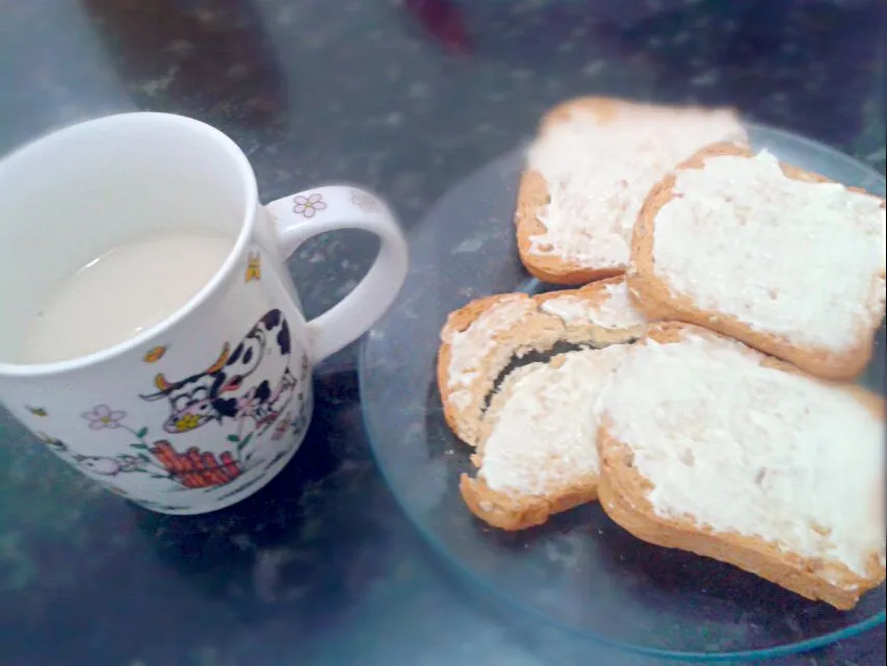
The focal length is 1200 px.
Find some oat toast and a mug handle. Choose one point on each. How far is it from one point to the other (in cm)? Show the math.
Oat toast: pixel (764, 258), depth ≈ 39.3 cm
Mug handle: pixel (375, 281), depth ≈ 38.9 cm
Gap across the image ≈ 12.7 cm
Depth gap = 39.3 − 38.9 = 0.4 cm
Straight-line distance = √(gap across the image² + depth gap²) = √(12.7² + 0.4²) = 12.7 cm
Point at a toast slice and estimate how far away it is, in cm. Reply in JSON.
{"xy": [602, 180], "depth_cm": 46.2}
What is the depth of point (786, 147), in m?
0.44
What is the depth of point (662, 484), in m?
0.37
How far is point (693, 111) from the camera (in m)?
0.46
